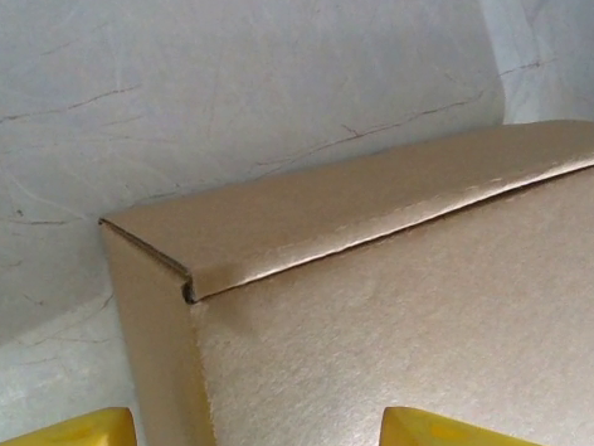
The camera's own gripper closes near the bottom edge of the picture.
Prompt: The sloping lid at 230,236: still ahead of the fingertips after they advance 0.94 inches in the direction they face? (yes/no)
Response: no

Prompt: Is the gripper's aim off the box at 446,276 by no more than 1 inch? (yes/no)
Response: no

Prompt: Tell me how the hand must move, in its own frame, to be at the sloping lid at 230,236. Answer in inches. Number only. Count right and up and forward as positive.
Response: [-0.2, 1.4, 0.5]

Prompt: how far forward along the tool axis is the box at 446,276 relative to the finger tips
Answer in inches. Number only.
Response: 1.0

